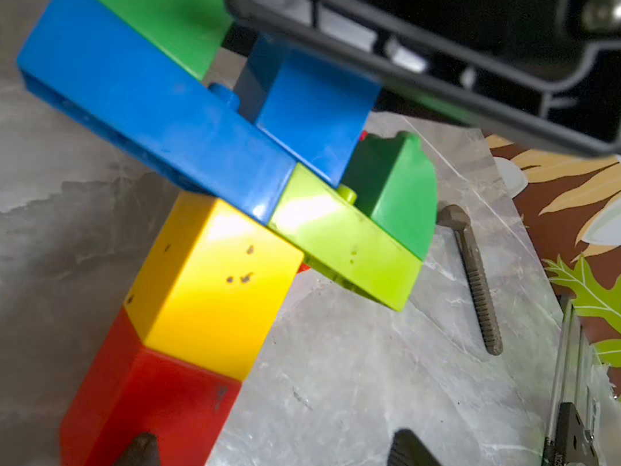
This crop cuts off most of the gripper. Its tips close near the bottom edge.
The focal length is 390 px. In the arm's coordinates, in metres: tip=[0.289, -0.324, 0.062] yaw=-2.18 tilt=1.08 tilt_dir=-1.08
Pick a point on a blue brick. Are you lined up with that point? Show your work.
Blue brick: pixel (89, 63)
Spot straight below the gripper: (167, 447)
Error right in the picture: about -0.060 m
Error up in the picture: about 0.069 m
Picture right, in the arm's axes = (cos(yaw), sin(yaw)) = (cos(-2.18), sin(-2.18)) = (-0.572, -0.820)
Picture up, in the arm's axes = (-sin(yaw), cos(yaw)) = (0.820, -0.572)
Move = error right * picture right + error up * picture up = -0.060 * (-0.572, -0.820) + 0.069 * (0.820, -0.572) = (0.091, 0.010) m
New position = tip + move = (0.289, -0.324) + (0.091, 0.010) = (0.380, -0.314) m
Length of the move = sqrt(0.091^2 + 0.010^2) = 0.092 m
Lined up (within 0.02 m)? 0.092 >= 0.02, so no
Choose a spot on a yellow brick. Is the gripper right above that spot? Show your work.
Yellow brick: pixel (216, 275)
Spot straight below the gripper: (167, 447)
Error right in the picture: about -0.022 m (measured in the arm's xy plane; from this camera angle, the point appears right of the landing spot)
Error up in the picture: about 0.037 m
Picture right, in the arm's axes = (cos(yaw), sin(yaw)) = (cos(-2.18), sin(-2.18)) = (-0.572, -0.820)
Picture up, in the arm's axes = (-sin(yaw), cos(yaw)) = (0.820, -0.572)
Move = error right * picture right + error up * picture up = -0.022 * (-0.572, -0.820) + 0.037 * (0.820, -0.572) = (0.043, -0.003) m
New position = tip + move = (0.289, -0.324) + (0.043, -0.003) = (0.332, -0.327) m
Length of the move = sqrt(0.043^2 + (-0.003)^2) = 0.043 m
Lined up (within 0.02 m)? 0.043 >= 0.02, so no
